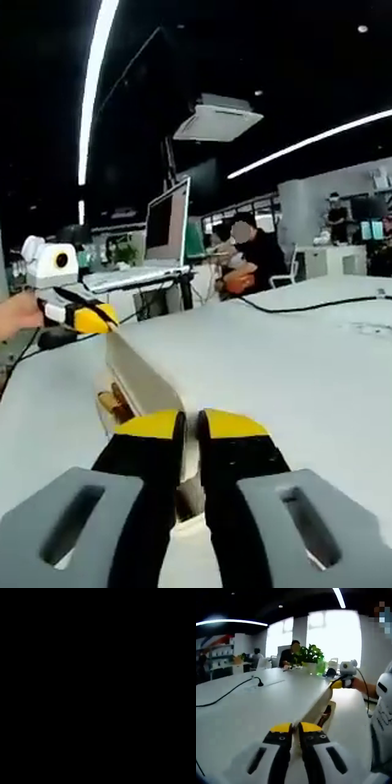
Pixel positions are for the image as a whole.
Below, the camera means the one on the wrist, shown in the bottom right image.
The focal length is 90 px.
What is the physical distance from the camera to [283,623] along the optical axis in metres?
2.986

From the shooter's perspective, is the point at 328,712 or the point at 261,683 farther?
the point at 261,683

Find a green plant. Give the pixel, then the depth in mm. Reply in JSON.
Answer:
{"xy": [310, 655], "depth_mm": 975}

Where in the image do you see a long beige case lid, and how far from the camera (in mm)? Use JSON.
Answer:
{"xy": [316, 706], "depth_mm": 168}

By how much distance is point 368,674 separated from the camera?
163.4 cm

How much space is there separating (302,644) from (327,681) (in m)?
2.486

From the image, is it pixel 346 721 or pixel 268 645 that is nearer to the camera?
pixel 346 721

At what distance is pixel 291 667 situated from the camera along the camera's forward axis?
1.151m

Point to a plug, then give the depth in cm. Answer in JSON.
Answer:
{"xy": [259, 684], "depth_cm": 50.6}

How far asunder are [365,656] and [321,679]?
199.6 cm

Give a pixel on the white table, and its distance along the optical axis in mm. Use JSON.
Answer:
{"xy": [241, 710], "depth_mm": 259}

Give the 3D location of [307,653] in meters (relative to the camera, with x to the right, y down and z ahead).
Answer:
(0.164, -0.393, 0.976)

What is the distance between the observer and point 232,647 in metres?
3.435

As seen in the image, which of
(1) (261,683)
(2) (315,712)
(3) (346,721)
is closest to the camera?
(2) (315,712)

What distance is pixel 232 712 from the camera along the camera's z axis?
24.1 centimetres

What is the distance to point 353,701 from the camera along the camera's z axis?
360 mm

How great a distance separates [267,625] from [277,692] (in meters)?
4.496

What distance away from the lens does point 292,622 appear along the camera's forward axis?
9.003 ft

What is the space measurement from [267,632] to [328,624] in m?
3.032

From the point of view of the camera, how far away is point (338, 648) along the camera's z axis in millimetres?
2063

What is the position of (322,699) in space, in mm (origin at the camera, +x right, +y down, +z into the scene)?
(75, 35, 215)
